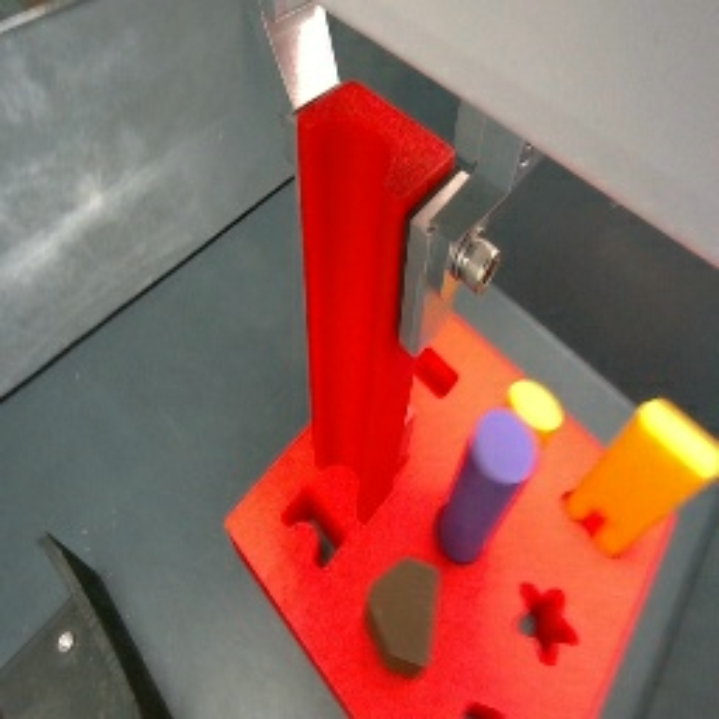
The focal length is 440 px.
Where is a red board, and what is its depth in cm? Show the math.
Position in the image: (481, 655)
Opposite edges: (330, 682), (595, 444)
Span in pixels = sqrt((595 - 330)^2 + (682 - 444)^2) = 356 px
Physical span: about 23.5 cm
Distance from the camera = focal length * physical span / span in pixels = 440 * 23.5 / 356 = 29.0 cm
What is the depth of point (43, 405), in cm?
39.7
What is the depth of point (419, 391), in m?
0.35
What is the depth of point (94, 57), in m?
0.42
